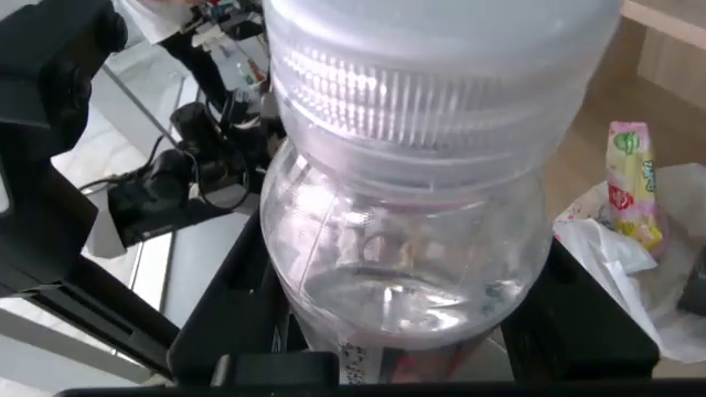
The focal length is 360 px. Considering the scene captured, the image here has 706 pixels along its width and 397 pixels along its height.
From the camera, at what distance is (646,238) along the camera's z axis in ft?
1.565

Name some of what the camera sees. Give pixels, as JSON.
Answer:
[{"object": "water bottle", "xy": [408, 221]}]
